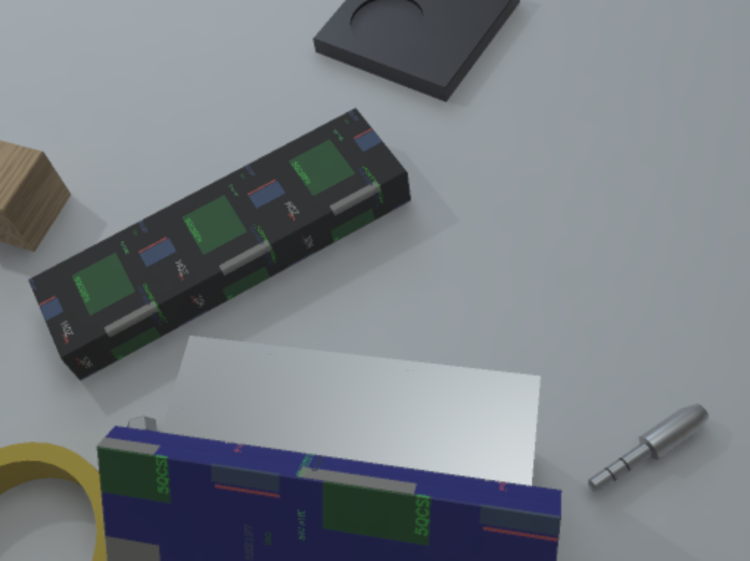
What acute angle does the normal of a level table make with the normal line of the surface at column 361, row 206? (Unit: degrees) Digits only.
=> 89
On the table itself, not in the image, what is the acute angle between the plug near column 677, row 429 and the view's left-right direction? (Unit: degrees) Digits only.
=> 33
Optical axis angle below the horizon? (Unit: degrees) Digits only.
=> 59
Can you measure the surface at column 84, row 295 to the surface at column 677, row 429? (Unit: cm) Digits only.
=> 28
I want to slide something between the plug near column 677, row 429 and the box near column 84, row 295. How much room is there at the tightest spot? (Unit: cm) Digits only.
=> 16
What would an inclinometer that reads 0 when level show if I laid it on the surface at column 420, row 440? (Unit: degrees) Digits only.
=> 0
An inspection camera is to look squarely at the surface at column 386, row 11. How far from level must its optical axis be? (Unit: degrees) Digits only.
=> 90
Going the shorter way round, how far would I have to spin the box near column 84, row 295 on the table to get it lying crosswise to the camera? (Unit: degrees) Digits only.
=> 30
